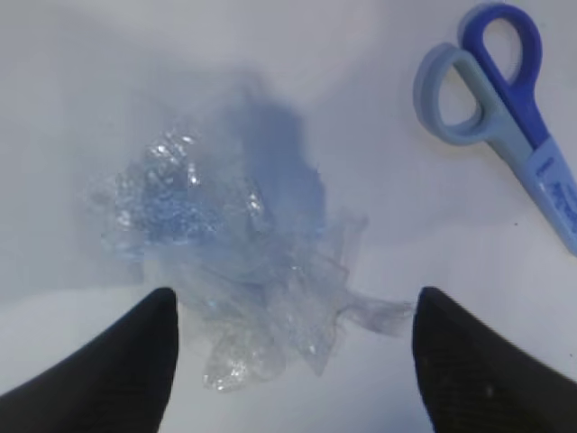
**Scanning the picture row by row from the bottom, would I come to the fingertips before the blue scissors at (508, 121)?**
yes

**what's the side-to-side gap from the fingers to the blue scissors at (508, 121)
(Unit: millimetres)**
77 mm to the right

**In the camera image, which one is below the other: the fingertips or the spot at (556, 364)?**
the spot at (556, 364)

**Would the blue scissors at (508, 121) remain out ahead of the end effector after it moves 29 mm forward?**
yes

